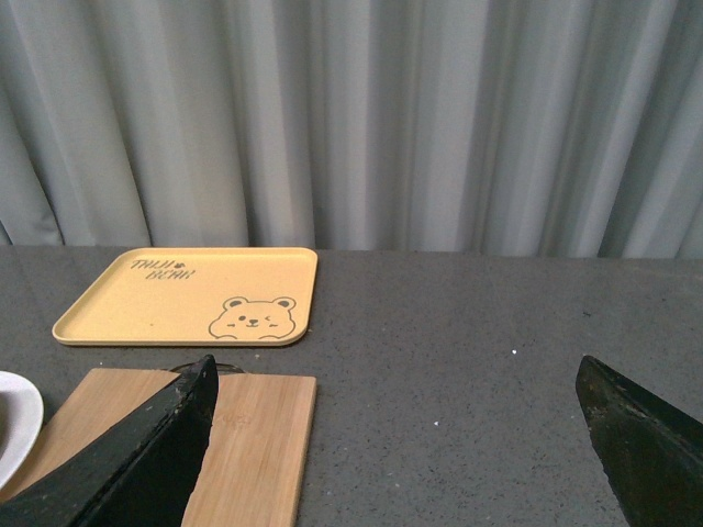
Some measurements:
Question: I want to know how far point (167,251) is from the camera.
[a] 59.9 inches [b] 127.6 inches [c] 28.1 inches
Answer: [c]

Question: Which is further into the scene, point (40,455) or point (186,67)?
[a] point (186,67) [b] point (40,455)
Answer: [a]

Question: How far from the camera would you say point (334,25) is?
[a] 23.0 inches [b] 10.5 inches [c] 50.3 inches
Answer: [a]

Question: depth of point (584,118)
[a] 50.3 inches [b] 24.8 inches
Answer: [b]

